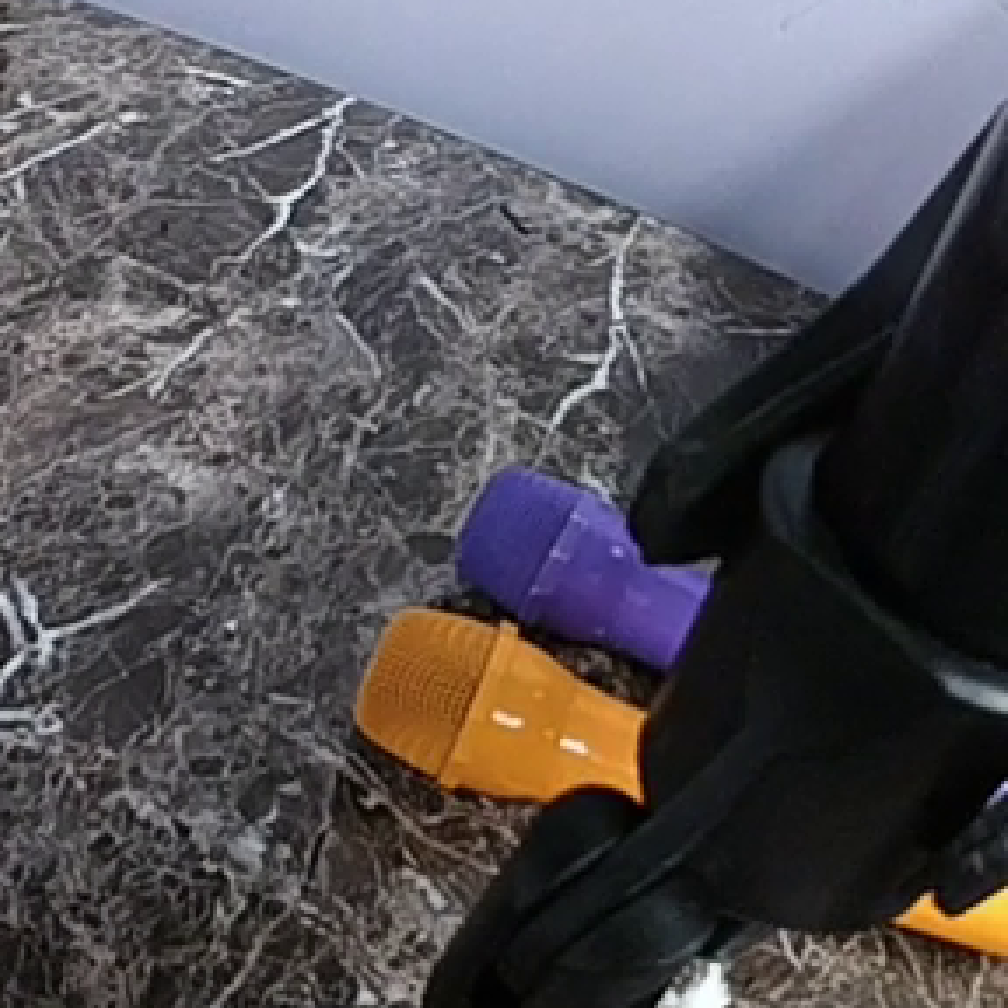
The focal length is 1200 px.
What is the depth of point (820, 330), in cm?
12.3
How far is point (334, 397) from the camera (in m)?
0.44
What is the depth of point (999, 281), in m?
0.09
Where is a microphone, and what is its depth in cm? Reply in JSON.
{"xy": [544, 544], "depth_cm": 36.4}
